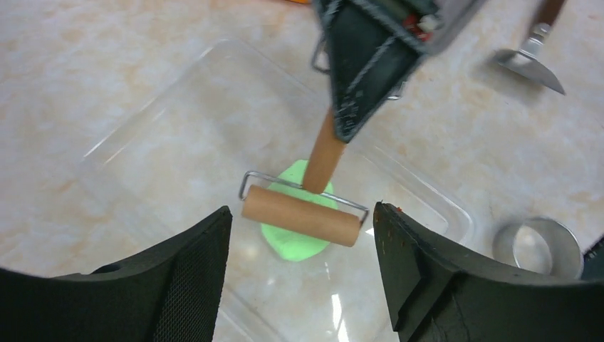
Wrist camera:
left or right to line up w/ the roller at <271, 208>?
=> left
